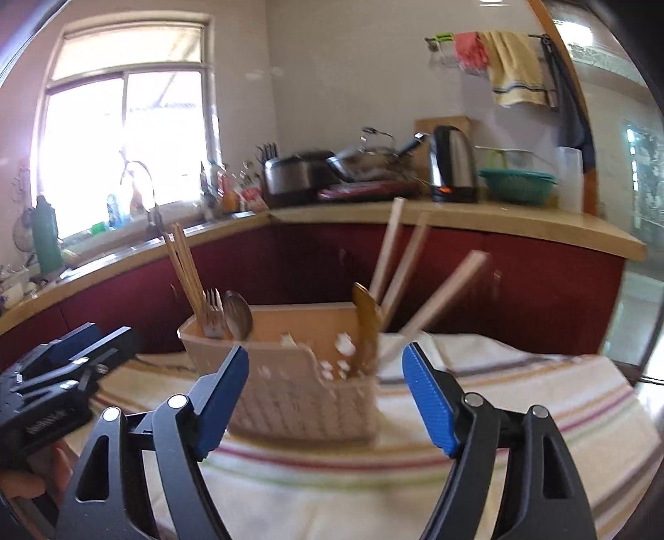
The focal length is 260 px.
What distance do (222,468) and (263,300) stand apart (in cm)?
74.7

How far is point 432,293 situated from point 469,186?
12.76 inches

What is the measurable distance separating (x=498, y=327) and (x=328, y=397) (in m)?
0.50

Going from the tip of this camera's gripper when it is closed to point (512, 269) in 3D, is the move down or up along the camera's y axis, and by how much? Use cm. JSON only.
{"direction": "up", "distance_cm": 6.9}

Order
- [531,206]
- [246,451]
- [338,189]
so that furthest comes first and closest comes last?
[338,189] > [531,206] > [246,451]

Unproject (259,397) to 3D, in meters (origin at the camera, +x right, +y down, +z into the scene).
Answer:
(-0.059, 0.103, 0.212)

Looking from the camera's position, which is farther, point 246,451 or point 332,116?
point 332,116

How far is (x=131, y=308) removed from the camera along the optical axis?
56.1 cm

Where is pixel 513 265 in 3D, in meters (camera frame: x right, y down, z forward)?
(0.397, -0.041, 0.424)

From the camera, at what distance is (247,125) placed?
1307 millimetres

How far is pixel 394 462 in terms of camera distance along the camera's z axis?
0.20 meters

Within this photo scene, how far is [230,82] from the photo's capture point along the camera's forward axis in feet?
3.71

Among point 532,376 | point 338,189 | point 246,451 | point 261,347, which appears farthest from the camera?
point 338,189

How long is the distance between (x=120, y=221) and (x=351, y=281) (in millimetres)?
1092

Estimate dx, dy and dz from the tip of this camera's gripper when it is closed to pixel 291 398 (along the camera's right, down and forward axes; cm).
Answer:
(-2.9, 6.3, 7.6)

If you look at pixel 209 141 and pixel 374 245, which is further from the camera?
pixel 209 141

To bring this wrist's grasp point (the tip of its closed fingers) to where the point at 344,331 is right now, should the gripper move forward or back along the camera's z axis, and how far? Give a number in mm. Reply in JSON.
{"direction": "forward", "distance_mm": 109}

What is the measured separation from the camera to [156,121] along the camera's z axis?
0.97 metres

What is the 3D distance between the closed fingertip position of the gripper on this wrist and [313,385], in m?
0.08

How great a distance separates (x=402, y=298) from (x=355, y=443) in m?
0.47

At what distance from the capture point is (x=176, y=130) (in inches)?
42.71

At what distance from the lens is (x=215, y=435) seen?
0.07m

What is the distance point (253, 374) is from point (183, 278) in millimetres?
127

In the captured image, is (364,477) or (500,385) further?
(500,385)

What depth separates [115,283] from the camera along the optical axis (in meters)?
0.52

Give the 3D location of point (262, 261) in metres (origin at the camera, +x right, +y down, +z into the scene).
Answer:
(-0.222, -0.086, 0.903)

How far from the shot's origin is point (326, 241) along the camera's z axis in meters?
0.76
